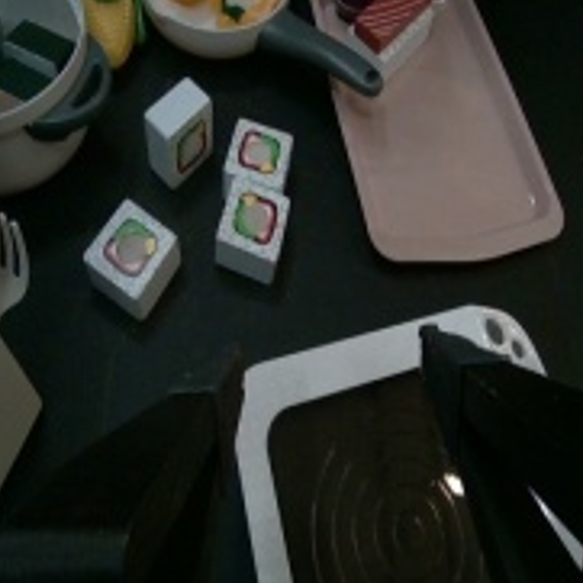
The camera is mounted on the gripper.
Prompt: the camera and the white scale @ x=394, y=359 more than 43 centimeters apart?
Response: no

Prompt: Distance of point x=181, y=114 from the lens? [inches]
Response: 13.4 inches, roughly.

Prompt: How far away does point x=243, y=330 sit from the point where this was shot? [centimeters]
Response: Depth: 33.3 centimeters.

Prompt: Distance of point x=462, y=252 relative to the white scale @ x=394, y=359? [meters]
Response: Roughly 0.104 meters.

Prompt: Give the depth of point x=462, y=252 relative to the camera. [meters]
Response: The camera is 0.365 meters from point x=462, y=252.

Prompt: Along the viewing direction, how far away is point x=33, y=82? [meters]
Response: Roughly 0.335 meters from the viewpoint.

